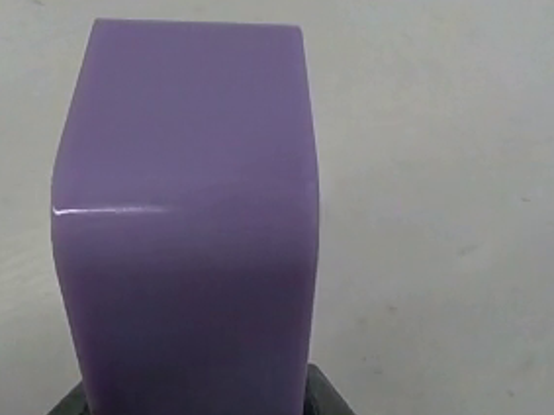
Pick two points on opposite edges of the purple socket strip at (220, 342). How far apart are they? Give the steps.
Physical size ≈ 3.1 cm
Opposite edges: (75, 342), (308, 342)
Apparent size = 308 - 75 = 233 px
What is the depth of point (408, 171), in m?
0.339
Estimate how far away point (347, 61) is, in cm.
33.9
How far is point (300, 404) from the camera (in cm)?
11.7
